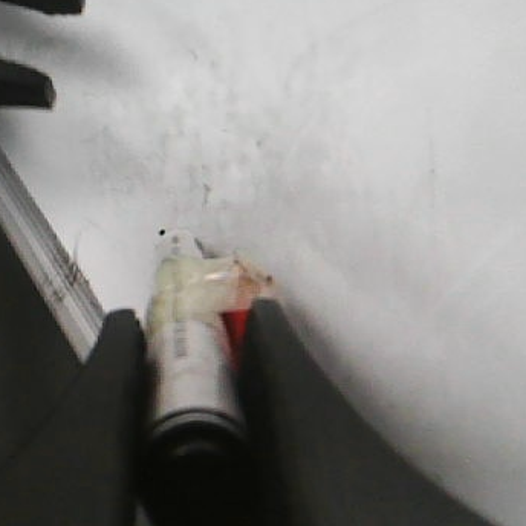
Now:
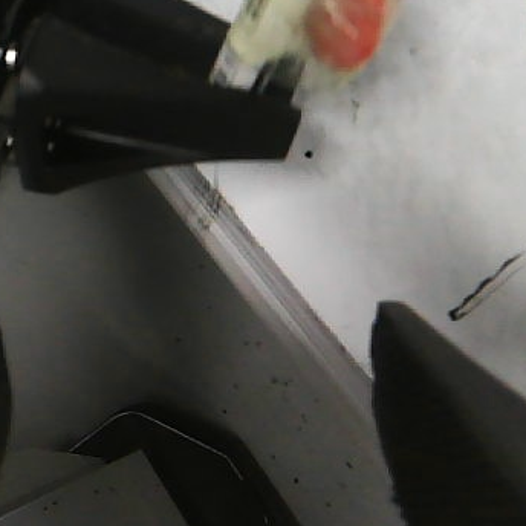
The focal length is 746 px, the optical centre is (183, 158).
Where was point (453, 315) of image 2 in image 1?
hidden
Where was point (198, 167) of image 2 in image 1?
[59, 237]
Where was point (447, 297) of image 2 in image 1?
hidden
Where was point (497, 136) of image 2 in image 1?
[324, 227]
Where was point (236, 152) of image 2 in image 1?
moved
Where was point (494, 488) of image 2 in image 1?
on the gripper
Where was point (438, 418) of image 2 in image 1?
on the gripper
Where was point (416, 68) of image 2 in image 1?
[261, 158]
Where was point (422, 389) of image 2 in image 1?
on the gripper
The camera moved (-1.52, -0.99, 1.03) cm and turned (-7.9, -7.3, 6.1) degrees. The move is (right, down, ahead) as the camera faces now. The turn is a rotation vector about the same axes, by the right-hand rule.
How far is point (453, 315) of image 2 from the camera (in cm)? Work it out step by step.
Match in image 1: hidden, so can't triangulate
Depth by eye ≈ 22.3 cm
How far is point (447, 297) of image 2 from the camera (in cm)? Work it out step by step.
Match in image 1: hidden, so can't triangulate
Depth by eye ≈ 22.3 cm
